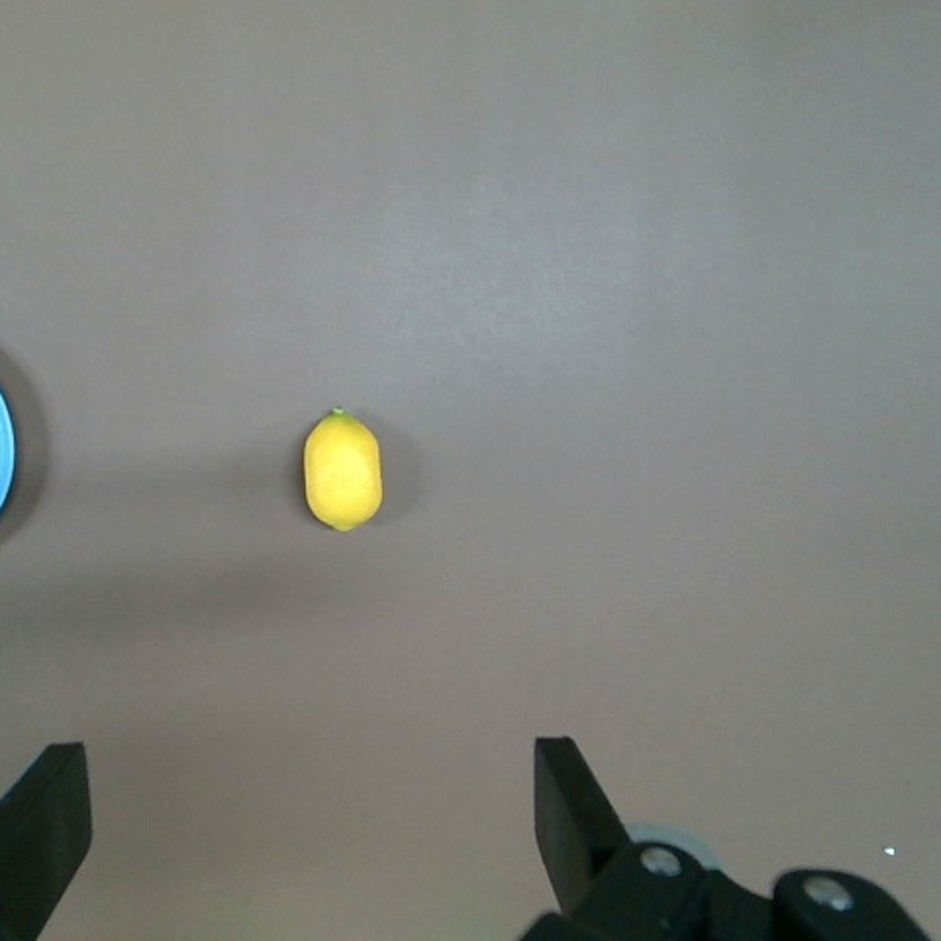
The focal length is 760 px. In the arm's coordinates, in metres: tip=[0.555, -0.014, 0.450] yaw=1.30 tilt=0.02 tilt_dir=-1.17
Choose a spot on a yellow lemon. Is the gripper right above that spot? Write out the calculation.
Yellow lemon: at (340, 471)
Where the gripper would land: (354, 484)
Offset right in the picture: about -0.010 m
Offset up in the picture: about 0.010 m
Picture right, in the arm's axes = (cos(yaw), sin(yaw)) = (cos(1.30), sin(1.30)) = (0.267, 0.964)
Picture up, in the arm's axes = (-sin(yaw), cos(yaw)) = (-0.964, 0.267)
Move = offset right * picture right + offset up * picture up = -0.010 * (0.267, 0.964) + 0.010 * (-0.964, 0.267) = (-0.012, -0.007) m
Target = tip + move = (0.555, -0.014) + (-0.012, -0.007) = (0.543, -0.021) m
Length of the move = sqrt((-0.012)^2 + (-0.007)^2) = 0.014 m
Lined up (within 0.02 m)? 0.014 < 0.02, so yes
